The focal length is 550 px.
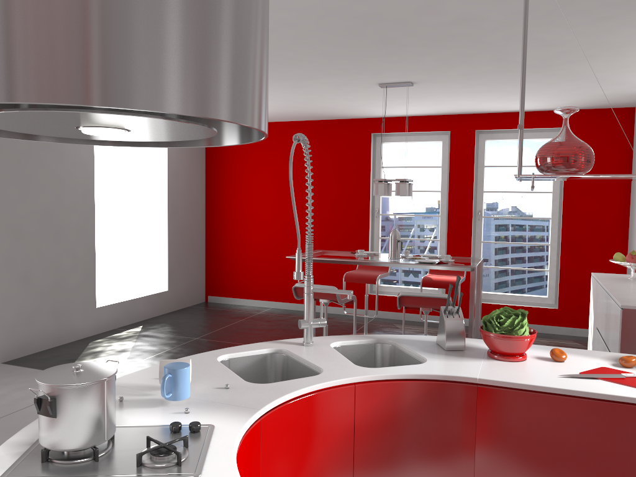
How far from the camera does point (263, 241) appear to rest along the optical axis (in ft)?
25.5

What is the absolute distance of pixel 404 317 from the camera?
4.49 m

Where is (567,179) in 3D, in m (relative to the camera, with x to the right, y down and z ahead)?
(1.04, -0.24, 2.28)

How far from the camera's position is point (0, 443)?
11.2 feet

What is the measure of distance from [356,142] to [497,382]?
5.50 metres

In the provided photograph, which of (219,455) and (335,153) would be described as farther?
(335,153)

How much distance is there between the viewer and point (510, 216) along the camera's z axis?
6.69m

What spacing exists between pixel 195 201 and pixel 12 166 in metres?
3.00

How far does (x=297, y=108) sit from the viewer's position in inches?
255

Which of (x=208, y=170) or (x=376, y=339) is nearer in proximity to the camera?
(x=376, y=339)

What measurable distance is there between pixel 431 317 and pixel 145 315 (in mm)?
3606

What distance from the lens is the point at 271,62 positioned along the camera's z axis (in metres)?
4.32

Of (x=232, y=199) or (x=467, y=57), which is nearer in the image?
(x=467, y=57)

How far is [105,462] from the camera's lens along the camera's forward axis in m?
1.33

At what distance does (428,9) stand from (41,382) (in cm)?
273

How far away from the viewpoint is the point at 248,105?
3.15ft

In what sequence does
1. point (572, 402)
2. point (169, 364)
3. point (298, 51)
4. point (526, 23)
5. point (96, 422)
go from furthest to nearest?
point (298, 51), point (526, 23), point (572, 402), point (169, 364), point (96, 422)

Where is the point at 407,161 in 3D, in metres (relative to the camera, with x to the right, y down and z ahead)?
(1.16, -0.99, 7.10)

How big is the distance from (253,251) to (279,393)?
607cm

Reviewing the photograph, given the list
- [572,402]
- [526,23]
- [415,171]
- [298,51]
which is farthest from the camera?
[415,171]

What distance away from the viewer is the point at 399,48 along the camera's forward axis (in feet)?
12.7

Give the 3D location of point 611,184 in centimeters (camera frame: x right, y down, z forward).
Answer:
(329, -60, 618)

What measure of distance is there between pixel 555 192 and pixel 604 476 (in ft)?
16.8
